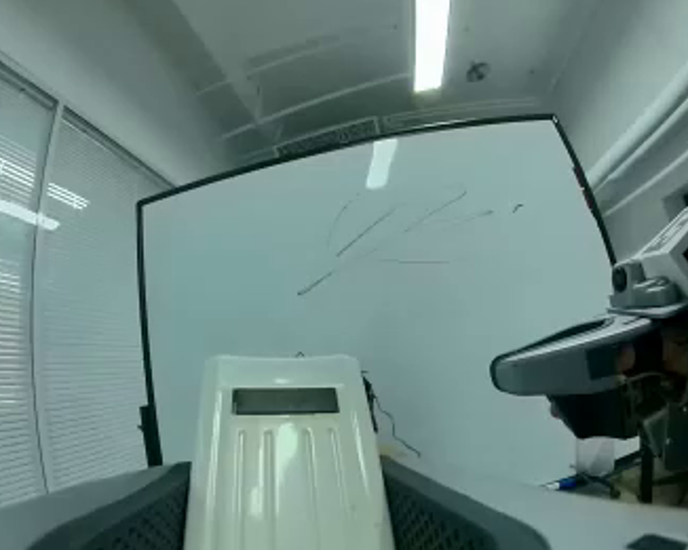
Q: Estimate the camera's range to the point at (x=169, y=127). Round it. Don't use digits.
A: One hundred eighty-nine centimetres
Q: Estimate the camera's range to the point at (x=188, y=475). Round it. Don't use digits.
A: Six centimetres
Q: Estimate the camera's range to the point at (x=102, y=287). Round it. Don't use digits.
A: One hundred ten centimetres
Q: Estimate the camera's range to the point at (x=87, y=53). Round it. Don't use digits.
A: One hundred fourteen centimetres
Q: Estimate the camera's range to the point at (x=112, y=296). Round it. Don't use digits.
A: One hundred fifteen centimetres
